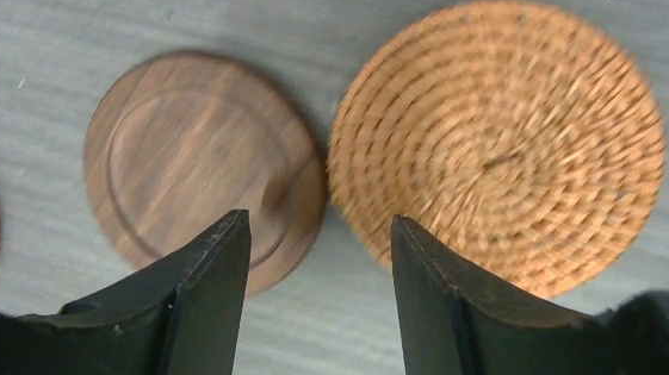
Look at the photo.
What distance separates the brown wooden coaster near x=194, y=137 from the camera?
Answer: approx. 0.160 m
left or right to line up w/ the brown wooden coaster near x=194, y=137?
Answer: left
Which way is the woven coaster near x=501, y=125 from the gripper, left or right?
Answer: right
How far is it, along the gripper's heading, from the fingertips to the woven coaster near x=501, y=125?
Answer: approx. 0.018 m
